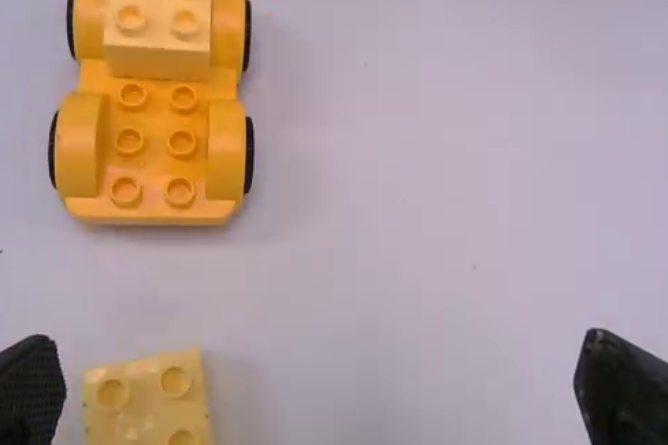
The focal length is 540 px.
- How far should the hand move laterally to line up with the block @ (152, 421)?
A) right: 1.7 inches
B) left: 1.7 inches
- B
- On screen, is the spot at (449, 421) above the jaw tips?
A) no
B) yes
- A
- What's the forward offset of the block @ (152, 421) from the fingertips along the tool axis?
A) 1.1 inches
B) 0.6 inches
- A
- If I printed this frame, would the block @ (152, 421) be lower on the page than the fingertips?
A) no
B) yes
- B
